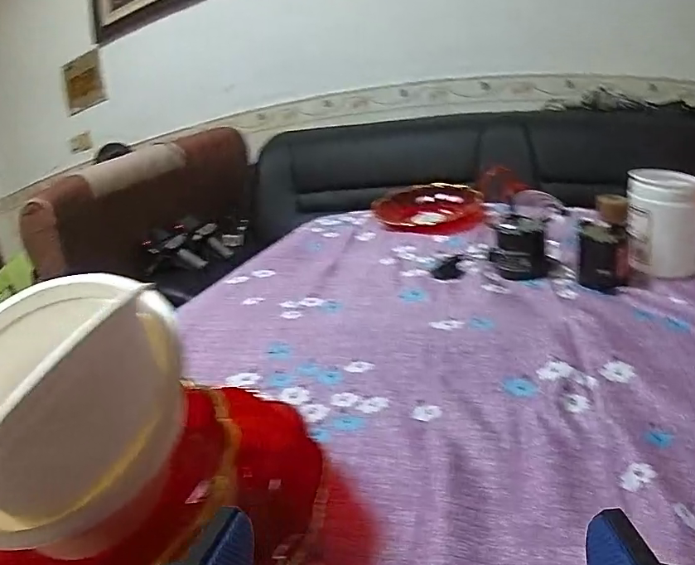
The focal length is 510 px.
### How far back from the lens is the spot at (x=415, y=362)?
395 mm

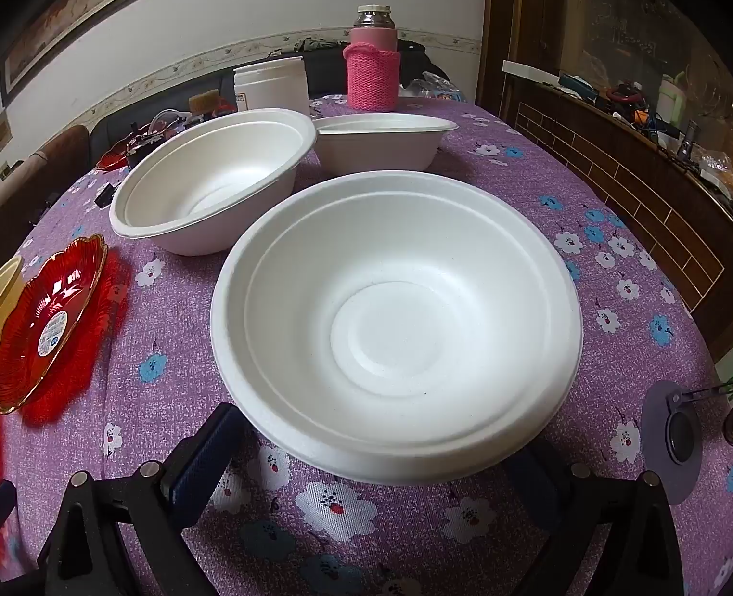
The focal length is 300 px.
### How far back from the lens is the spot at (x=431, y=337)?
126 mm

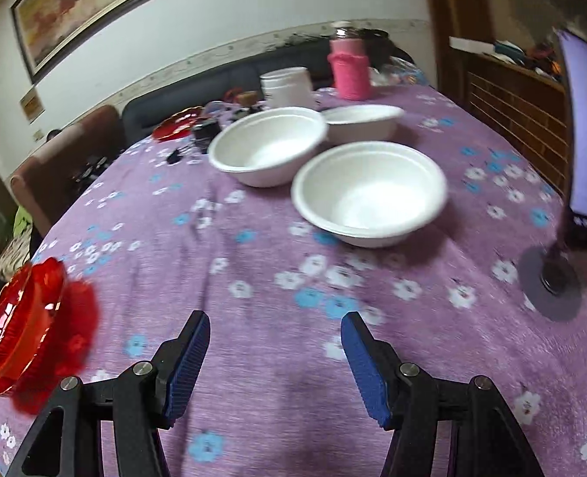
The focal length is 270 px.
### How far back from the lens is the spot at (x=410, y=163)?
234 mm

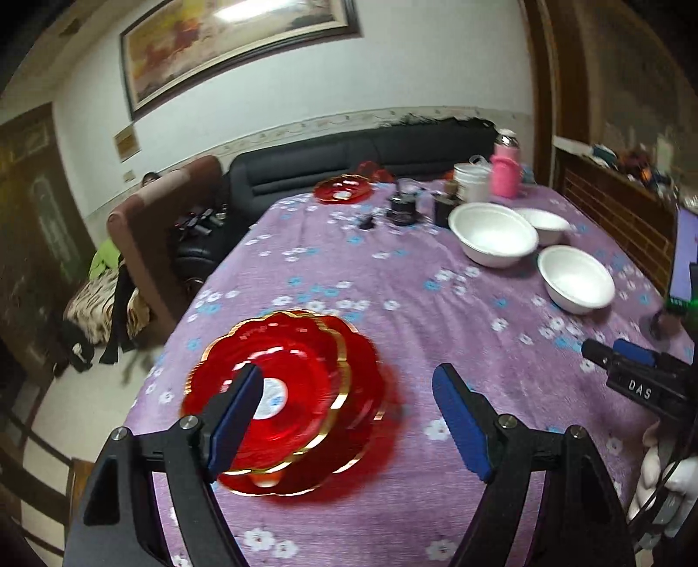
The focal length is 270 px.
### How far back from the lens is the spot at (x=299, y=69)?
1265 mm

